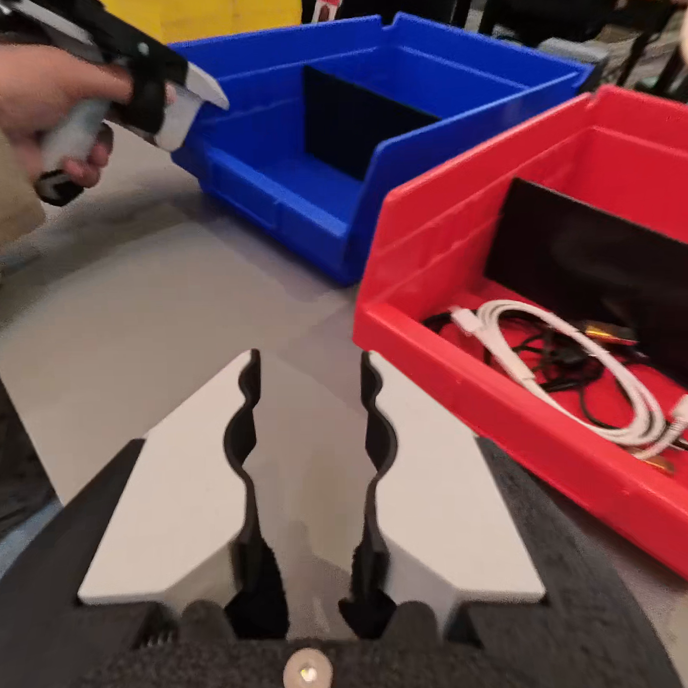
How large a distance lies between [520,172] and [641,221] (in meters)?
0.144

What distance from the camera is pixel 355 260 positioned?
0.930ft

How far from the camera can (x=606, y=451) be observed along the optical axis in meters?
0.168

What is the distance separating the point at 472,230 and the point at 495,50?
0.845 feet

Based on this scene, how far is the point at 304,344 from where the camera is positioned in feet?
0.866

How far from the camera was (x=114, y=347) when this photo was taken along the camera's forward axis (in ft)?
0.792

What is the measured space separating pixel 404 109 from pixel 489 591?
0.377 metres

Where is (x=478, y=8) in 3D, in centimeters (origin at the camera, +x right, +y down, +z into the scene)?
(86.0, -217.1, 307.7)

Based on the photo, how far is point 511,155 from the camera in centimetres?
27.2

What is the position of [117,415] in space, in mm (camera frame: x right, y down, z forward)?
(-124, 40, 208)

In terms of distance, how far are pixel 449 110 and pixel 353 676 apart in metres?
0.531

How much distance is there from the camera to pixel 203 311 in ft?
0.900

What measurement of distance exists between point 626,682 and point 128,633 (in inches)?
2.63

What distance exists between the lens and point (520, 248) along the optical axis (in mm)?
306

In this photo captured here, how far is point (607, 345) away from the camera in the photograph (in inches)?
11.28

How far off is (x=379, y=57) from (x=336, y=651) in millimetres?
550

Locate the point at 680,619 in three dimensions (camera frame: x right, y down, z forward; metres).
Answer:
(0.144, 0.120, 0.172)

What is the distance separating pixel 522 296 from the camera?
32.5cm
